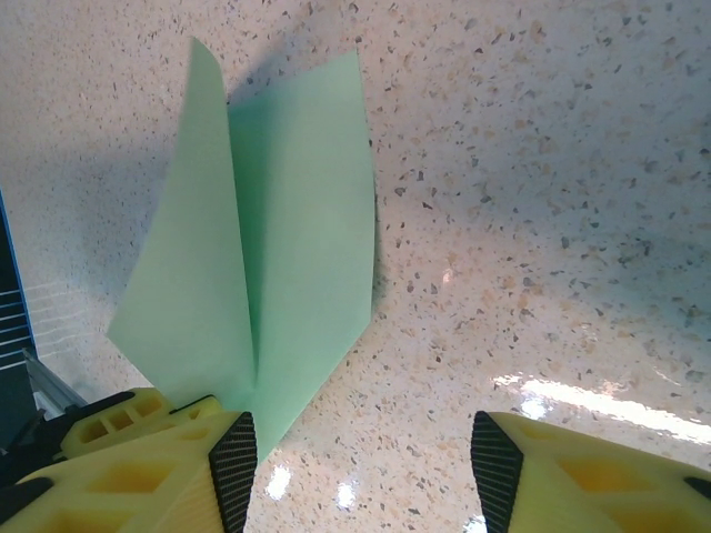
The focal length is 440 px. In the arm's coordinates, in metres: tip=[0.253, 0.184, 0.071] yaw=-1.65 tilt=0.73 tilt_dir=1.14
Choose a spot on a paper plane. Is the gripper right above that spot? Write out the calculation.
Paper plane: at (267, 289)
Going straight down, the gripper lands at: (492, 342)
Error right in the picture ~ -0.116 m
Error up in the picture ~ -0.001 m
Picture right, in the arm's axes = (cos(yaw), sin(yaw)) = (cos(-1.65), sin(-1.65)) = (-0.079, -0.997)
Picture up, in the arm's axes = (-sin(yaw), cos(yaw)) = (0.997, -0.079)
Move = error right * picture right + error up * picture up = -0.116 * (-0.079, -0.997) + (-0.001) * (0.997, -0.079) = (0.008, 0.116) m
New position = tip + move = (0.253, 0.184) + (0.008, 0.116) = (0.261, 0.300) m
Length of the move = sqrt(0.008**2 + 0.116**2) = 0.116 m
Lined up (within 0.02 m)? 0.116 >= 0.02, so no
